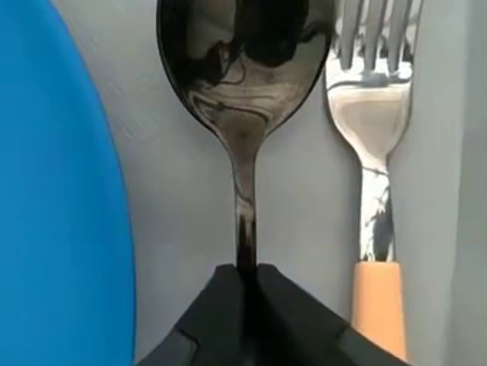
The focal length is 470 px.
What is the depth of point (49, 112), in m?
0.114
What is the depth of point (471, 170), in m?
0.132
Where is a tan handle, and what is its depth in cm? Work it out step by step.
Pixel: (378, 313)
Edge pixels: (353, 312), (403, 309)
Apparent size = √((403 − 353)² + (312 − 309)²) = 50 px
Real size ≈ 1.4 cm
Depth = focal length × real size / apparent size = 470 × 1.4 / 50 = 13.2 cm
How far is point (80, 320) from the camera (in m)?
0.115
